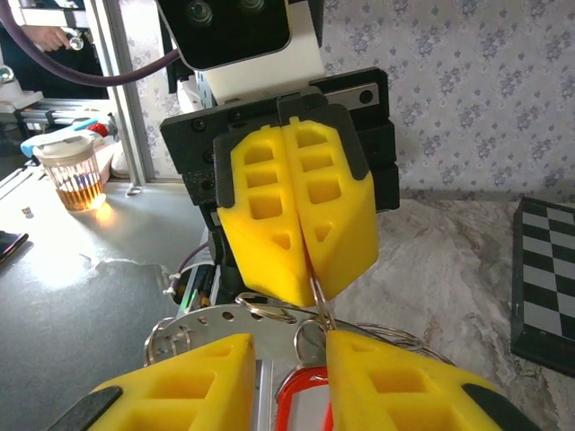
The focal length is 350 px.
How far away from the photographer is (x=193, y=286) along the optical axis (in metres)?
0.512

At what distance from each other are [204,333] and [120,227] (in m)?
0.529

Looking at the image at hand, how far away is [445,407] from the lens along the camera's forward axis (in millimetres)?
58

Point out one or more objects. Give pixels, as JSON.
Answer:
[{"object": "keyring", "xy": [268, 313]}, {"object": "key", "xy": [282, 404]}]

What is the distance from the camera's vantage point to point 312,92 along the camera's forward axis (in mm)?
142

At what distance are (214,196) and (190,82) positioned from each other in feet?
1.200

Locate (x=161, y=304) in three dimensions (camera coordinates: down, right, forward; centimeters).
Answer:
(12.3, -17.6, 48.3)

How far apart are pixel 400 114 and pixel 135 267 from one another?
55.3 centimetres

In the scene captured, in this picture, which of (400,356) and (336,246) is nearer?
(400,356)

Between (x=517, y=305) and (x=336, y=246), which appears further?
(x=517, y=305)

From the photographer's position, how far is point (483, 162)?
744 millimetres

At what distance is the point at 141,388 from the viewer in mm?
64

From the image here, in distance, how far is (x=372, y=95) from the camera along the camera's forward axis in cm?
15.7

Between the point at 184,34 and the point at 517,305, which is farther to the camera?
the point at 517,305

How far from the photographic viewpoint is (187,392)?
0.073 m

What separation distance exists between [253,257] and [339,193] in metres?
0.034

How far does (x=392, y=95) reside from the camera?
0.664 metres

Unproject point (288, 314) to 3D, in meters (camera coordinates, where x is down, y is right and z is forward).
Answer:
(0.042, 0.000, 0.148)
